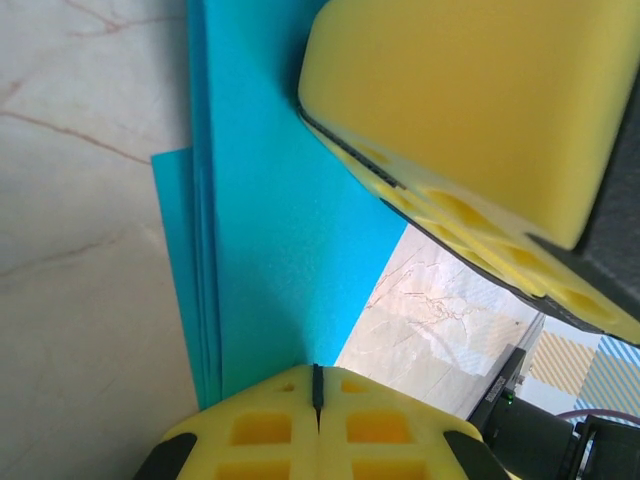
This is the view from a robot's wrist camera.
> Estimate the camera's range to point (526, 360). (Unit: mm) Roughly is fine.
511 mm
> Estimate the distance from the camera to point (531, 434). (Unit: mm) Roughly is fine.
323 mm
> Which has more distance from the camera: point (566, 368) or point (317, 316)?
point (566, 368)
> depth check: point (538, 363) beyond point (258, 310)? True or false?
true
